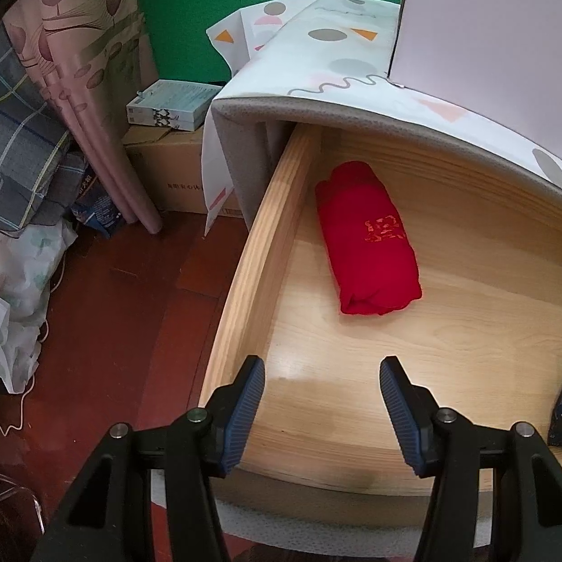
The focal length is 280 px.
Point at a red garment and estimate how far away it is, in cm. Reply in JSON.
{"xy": [371, 255], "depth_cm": 19.3}
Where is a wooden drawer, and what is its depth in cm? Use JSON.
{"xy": [524, 304], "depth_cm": 23.9}
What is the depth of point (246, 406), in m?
0.086
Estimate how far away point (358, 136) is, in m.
0.253
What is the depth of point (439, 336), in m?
0.222
